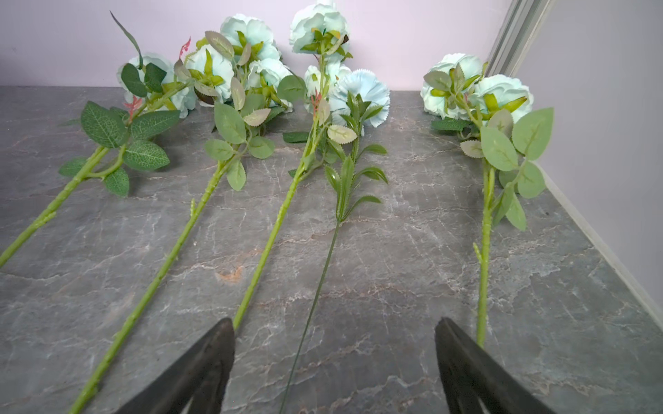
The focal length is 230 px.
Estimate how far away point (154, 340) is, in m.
0.155
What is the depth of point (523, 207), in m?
0.230
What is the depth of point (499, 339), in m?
0.156
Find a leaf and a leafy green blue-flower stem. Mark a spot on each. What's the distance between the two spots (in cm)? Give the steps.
Leaf: at (146, 157), depth ≈ 24.3 cm
Leafy green blue-flower stem: at (88, 391), depth ≈ 13.6 cm
Offset across the image ≈ 15.6 cm
Depth offset = 24.3 - 13.6 = 10.7 cm
Total distance = √(offset across the image² + depth offset²) = √(15.6² + 10.7²) = 18.9 cm
